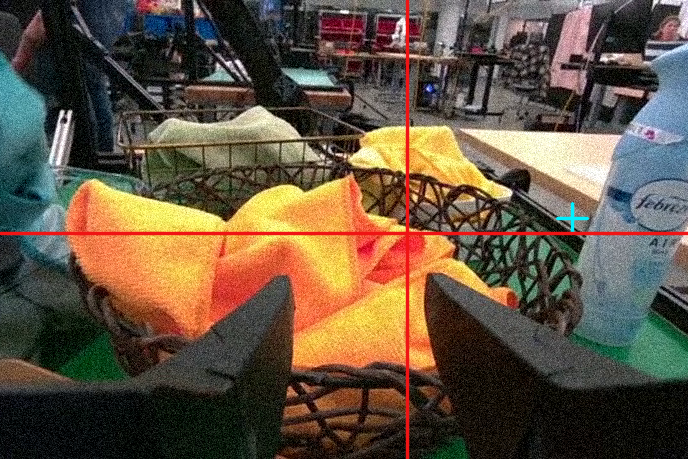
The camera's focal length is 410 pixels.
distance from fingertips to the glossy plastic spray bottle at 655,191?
The gap is 0.311 meters.
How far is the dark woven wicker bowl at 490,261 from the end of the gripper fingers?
0.268 meters in a straight line.
